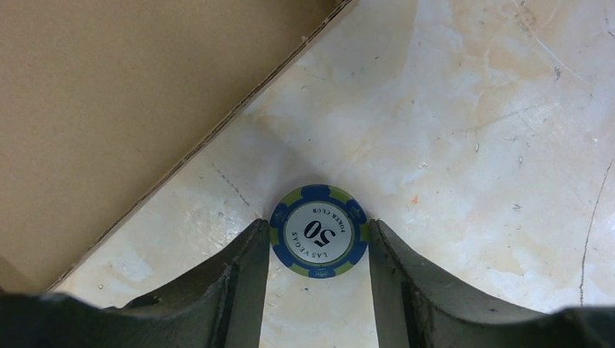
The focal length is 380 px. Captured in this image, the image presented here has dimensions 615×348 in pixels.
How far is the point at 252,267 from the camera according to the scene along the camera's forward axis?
10.5cm

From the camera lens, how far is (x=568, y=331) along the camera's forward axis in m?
0.03

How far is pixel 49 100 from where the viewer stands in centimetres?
14.6

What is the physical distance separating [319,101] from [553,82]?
8.3 cm

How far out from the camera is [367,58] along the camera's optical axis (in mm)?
134

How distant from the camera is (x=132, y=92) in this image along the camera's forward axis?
0.14 meters

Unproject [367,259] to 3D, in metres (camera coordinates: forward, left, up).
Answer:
(0.154, -0.025, -0.035)

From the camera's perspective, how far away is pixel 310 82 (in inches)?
5.44

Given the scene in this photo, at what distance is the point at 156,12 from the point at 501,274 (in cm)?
16.5

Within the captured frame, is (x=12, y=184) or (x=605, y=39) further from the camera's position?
(x=12, y=184)

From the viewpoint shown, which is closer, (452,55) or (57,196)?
(452,55)

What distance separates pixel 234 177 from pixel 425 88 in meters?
0.08

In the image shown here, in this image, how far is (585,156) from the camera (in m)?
0.14

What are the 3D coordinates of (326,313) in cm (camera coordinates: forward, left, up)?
(16.3, -0.8, -6.1)

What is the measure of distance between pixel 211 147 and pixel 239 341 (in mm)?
79

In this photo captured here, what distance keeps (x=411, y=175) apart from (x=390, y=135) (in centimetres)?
1.8

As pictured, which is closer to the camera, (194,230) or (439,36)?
(439,36)

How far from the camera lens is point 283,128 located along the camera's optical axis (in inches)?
5.64

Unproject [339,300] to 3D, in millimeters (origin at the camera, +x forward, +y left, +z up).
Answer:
(161, -14, -54)

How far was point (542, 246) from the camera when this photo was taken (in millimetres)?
147

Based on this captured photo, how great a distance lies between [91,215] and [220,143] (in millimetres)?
63
